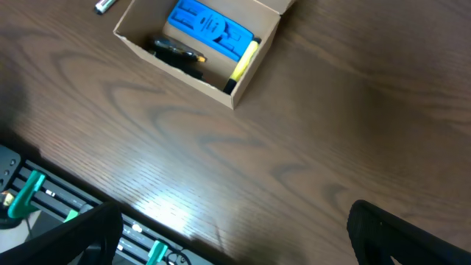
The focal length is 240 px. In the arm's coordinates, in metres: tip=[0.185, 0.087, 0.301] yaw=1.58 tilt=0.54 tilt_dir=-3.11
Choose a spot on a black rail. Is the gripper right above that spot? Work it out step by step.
Black rail: at (44, 193)
Going straight down, the gripper lands at: (235, 172)
Error right in the image ≈ -0.314 m
Error up in the image ≈ -0.037 m
Image right, in the arm's axes = (cos(yaw), sin(yaw)) = (cos(1.58), sin(1.58)) = (-0.009, 1.000)
Image up, in the arm's axes = (-sin(yaw), cos(yaw)) = (-1.000, -0.009)
Move = error right × image right + error up × image up = -0.314 × (-0.009, 1.000) + (-0.037) × (-1.000, -0.009) = (0.040, -0.314) m
Target = tip + move = (0.185, 0.087) + (0.040, -0.314) = (0.225, -0.227) m
Length of the move = √(0.040² + (-0.314)²) = 0.317 m
Lined up (within 0.02 m)? 0.317 ≥ 0.02, so no
